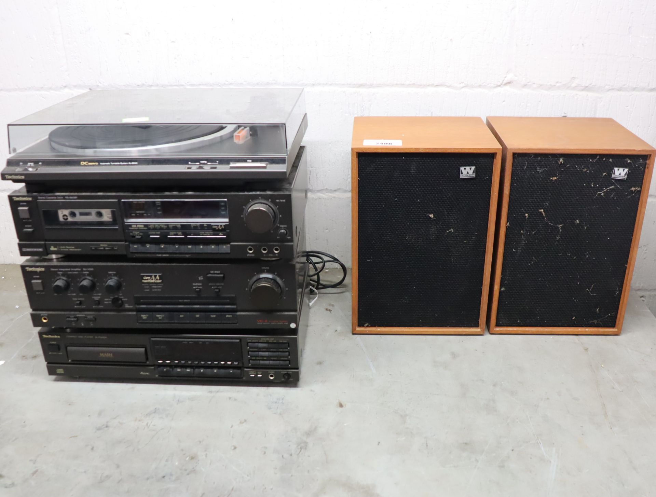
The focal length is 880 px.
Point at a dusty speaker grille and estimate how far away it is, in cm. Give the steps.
Location: (568, 238)
Opposite edges: (543, 325), (591, 154)
Span in pixels = sqrt((591 - 543)**2 + (325 - 154)**2) = 178 px
Real span ~ 31.0 cm
Depth = focal length * real span / span in pixels = 880 * 31.0 / 178 = 153.3 cm
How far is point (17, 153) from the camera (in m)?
1.370
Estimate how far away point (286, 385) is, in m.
1.477
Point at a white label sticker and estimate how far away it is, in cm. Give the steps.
Location: (382, 143)
Opposite edges: (362, 143), (402, 143)
Span in pixels = 402 - 362 = 40 px
Real span ~ 6.9 cm
Depth = focal length * real span / span in pixels = 880 * 6.9 / 40 = 151.8 cm
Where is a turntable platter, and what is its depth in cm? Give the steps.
Location: (136, 138)
Opposite edges: (49, 140), (231, 135)
Span in pixels = sqrt((231 - 49)**2 + (140 - 135)**2) = 182 px
Real span ~ 28.6 cm
Depth = focal length * real span / span in pixels = 880 * 28.6 / 182 = 138.3 cm
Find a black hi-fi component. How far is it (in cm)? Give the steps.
Location: (166, 220)
Opposite edges: (17, 228), (303, 215)
Span in pixels = sqrt((303 - 17)**2 + (228 - 215)**2) = 286 px
Real span ~ 44.8 cm
Depth = focal length * real span / span in pixels = 880 * 44.8 / 286 = 137.8 cm
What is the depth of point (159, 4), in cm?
169.3
